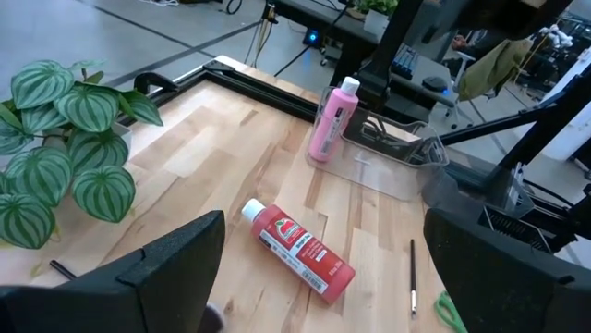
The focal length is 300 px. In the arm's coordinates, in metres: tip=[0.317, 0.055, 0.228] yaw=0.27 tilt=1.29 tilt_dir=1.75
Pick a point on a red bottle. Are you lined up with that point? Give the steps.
Red bottle: pixel (300, 250)
Going straight down, the gripper lands: below the picture
Gap right in the picture ~ 0.054 m
Gap up in the picture ~ 0.149 m
Picture right, in the arm's axes = (cos(yaw), sin(yaw)) = (cos(0.27), sin(0.27)) = (0.964, 0.267)
Picture up, in the arm's axes = (-sin(yaw), cos(yaw)) = (-0.267, 0.964)
Move = gap right * picture right + gap up * picture up = 0.054 * (0.964, 0.267) + 0.149 * (-0.267, 0.964) = (0.012, 0.158) m
New position = tip + move = (0.317, 0.055) + (0.012, 0.158) = (0.329, 0.213) m
Distance to move = sqrt(0.012**2 + 0.158**2) = 0.158 m
Lined up (within 0.02 m)? 0.158 >= 0.02, so no
